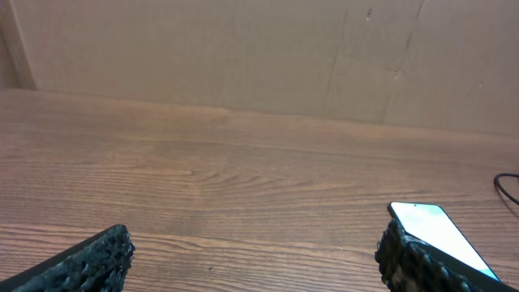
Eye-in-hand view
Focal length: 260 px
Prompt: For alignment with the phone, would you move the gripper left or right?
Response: right

